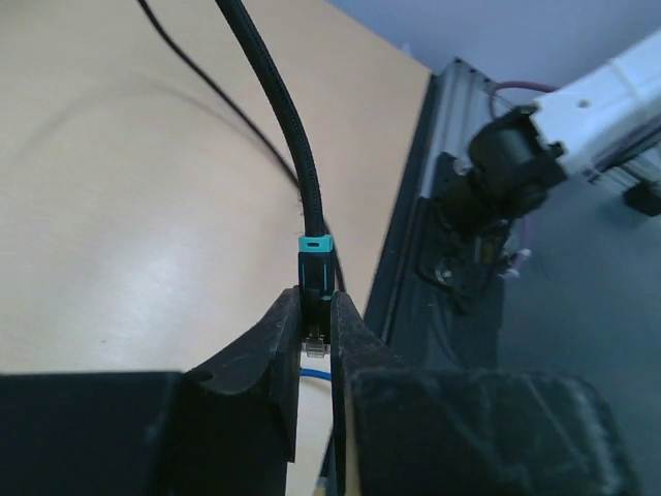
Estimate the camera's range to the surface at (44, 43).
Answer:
About 35.9 centimetres.
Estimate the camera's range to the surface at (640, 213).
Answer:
About 70.3 centimetres.
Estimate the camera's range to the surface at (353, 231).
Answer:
About 41.3 centimetres.
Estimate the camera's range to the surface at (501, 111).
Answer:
About 64.8 centimetres.
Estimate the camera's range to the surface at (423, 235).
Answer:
About 44.4 centimetres.
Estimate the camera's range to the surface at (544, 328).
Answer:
About 46.8 centimetres.
